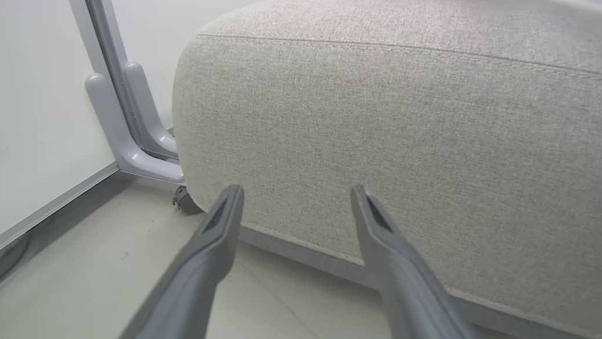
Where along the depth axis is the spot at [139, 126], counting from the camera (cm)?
59.2 cm
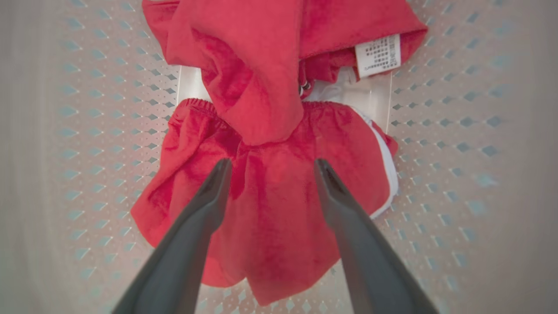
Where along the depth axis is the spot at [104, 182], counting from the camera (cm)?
15.2 cm
